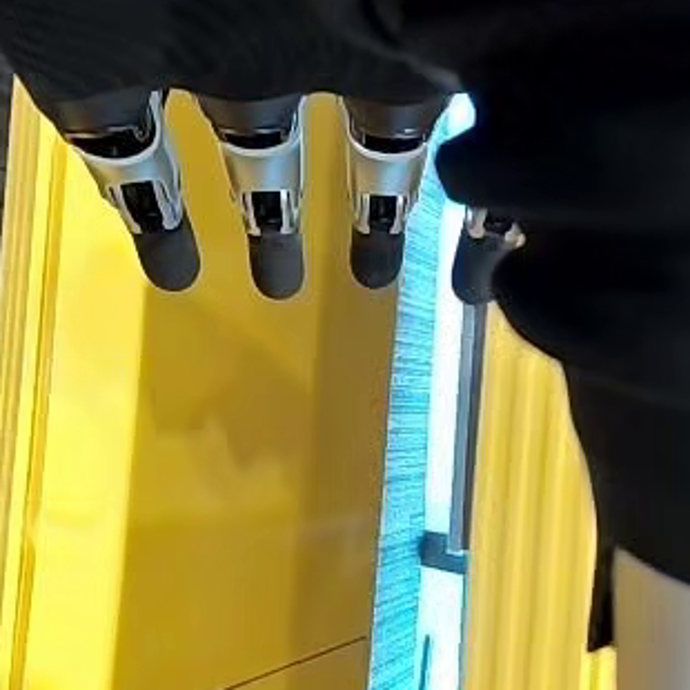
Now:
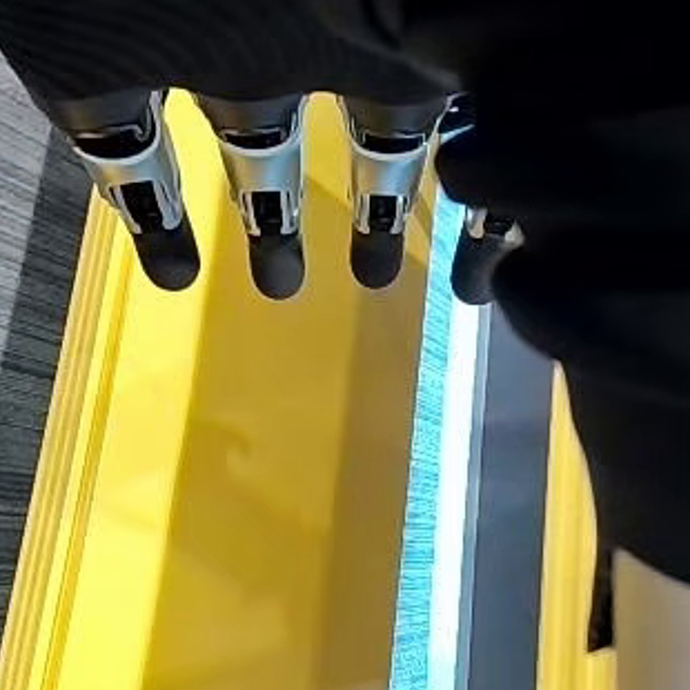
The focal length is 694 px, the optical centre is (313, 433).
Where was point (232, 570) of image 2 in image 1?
[212, 392]
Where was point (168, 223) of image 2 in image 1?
on the gripper
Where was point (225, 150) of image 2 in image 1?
on the gripper
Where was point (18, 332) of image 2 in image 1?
out of view
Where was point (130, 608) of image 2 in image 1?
[107, 423]
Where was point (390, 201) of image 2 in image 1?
on the gripper
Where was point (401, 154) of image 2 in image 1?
on the gripper
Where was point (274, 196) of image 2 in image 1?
on the gripper
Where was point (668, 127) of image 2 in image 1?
on the gripper
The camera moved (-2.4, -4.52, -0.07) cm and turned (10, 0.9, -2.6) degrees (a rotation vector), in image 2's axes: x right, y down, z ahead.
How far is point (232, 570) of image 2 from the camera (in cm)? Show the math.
In image 1: (212, 392)
Lens distortion: small
With the camera's turn undone = (212, 392) rotated by (-10, -0.9, 2.6) degrees = (200, 509)
Shift in y = 509 - 570 = -61 px
Pixels from centre = 509 - 433 = 76 px
Depth = (focal length · move down - pixels from centre · move ahead) / shift = (694 · (-4.52) - 76 · (-0.07)) / (-61) = (-3136.88 - (-5.32)) / (-61) = -3131.56 / (-61) = 51.3 cm
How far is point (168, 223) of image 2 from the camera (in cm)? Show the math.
In image 1: it moves with the camera, so can't triangulate
Estimated depth ≈ 15.6 cm
